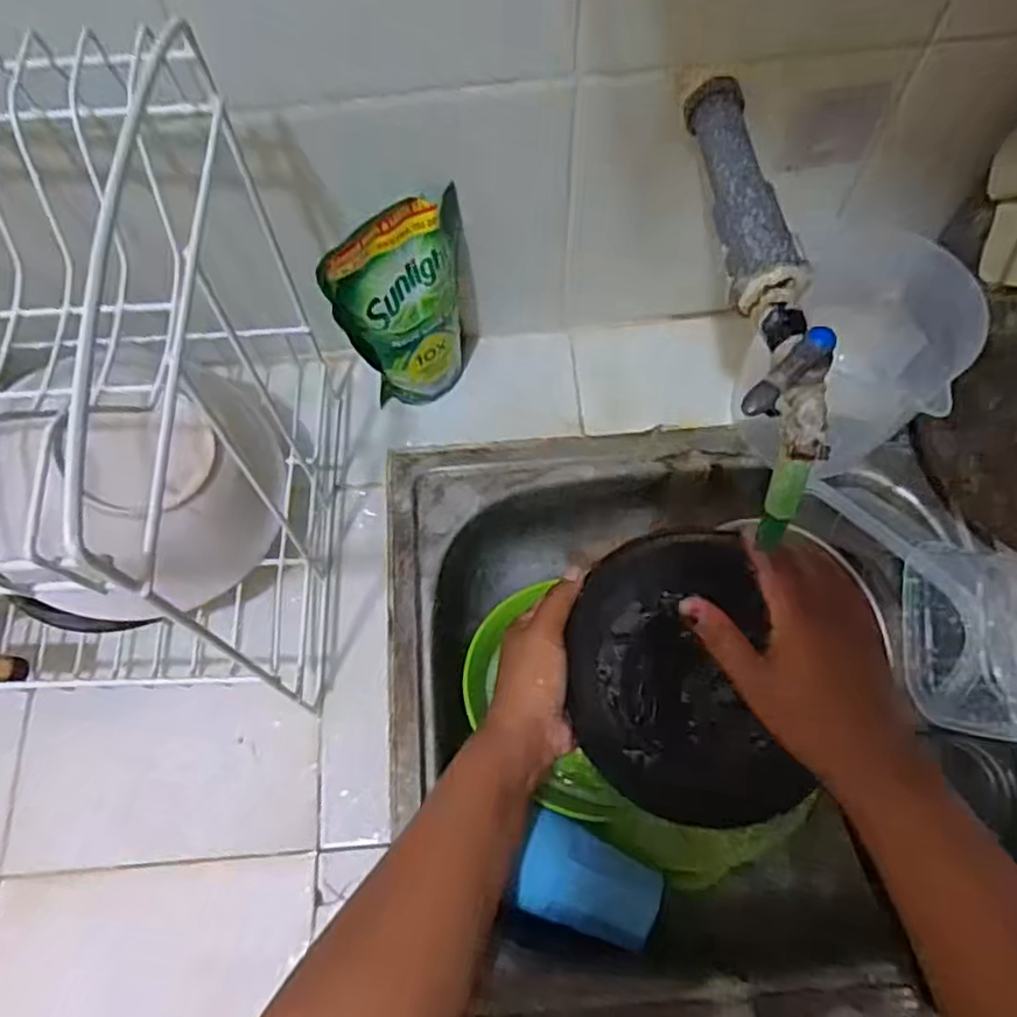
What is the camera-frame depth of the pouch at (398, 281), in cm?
49.1
